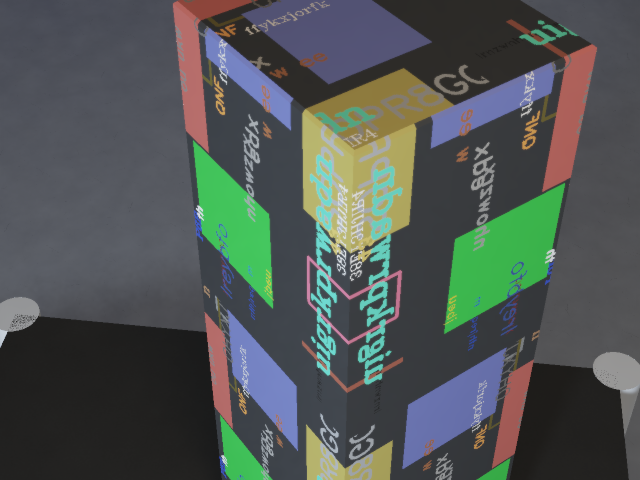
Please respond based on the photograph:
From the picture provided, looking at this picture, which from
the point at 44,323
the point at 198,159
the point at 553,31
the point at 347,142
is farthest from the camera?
the point at 44,323

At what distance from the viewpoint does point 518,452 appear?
1.331ft

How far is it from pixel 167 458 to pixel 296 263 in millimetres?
179

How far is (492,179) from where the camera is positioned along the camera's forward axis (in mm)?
241

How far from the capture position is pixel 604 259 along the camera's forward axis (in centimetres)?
204.5

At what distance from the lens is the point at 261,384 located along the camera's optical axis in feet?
0.995

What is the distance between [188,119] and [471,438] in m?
0.122

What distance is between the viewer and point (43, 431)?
413 millimetres

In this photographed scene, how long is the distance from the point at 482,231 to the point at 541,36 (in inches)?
1.81

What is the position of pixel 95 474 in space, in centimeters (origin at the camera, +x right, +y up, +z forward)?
(-8.2, -8.6, 39.8)

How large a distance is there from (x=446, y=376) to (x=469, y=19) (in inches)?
3.64

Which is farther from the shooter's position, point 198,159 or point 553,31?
point 198,159

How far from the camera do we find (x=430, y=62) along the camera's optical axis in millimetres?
230

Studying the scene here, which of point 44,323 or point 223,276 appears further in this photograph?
point 44,323

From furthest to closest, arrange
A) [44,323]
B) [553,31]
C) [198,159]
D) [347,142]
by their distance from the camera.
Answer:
1. [44,323]
2. [198,159]
3. [553,31]
4. [347,142]

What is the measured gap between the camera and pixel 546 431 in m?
0.413

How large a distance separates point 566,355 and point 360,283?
5.572ft

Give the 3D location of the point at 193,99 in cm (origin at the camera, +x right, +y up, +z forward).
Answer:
(-3.1, 3.4, 26.2)

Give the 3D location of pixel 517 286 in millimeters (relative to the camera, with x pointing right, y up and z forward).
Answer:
(50, -12, 276)

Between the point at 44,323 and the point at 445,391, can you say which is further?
the point at 44,323

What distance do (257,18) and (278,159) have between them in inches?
1.31

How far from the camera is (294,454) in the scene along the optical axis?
0.304m

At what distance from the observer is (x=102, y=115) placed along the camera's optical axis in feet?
7.809
